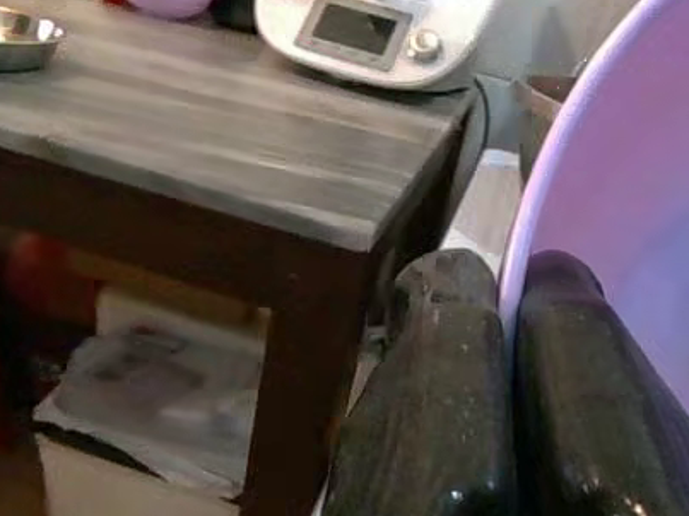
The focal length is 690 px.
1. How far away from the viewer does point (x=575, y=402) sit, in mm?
I'd estimate 63 mm.
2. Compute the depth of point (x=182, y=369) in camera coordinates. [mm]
Estimated at 1026 mm.
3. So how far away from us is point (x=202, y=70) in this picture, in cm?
Point (x=202, y=70) sits about 76.1 cm away.
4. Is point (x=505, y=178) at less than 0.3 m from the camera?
No
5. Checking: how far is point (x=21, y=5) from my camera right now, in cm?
The camera is 86.3 cm from point (x=21, y=5).
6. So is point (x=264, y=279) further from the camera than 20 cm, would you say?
Yes
